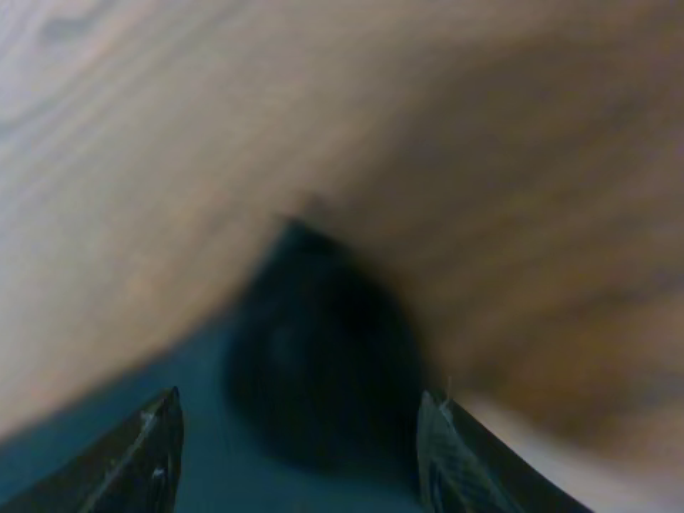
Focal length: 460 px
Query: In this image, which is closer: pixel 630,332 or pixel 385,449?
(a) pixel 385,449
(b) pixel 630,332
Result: (b)
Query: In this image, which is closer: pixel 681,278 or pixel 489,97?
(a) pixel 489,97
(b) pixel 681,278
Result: (b)
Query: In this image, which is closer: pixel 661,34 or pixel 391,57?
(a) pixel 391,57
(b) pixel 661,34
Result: (b)
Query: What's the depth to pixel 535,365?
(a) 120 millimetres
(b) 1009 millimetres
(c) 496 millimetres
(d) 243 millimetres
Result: (a)
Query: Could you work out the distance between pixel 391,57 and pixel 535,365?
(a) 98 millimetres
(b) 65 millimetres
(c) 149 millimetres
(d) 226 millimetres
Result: (a)
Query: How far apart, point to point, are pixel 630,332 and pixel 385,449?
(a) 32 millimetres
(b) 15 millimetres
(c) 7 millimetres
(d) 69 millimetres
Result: (d)
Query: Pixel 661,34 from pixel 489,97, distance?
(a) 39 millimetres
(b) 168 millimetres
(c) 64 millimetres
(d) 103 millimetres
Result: (a)
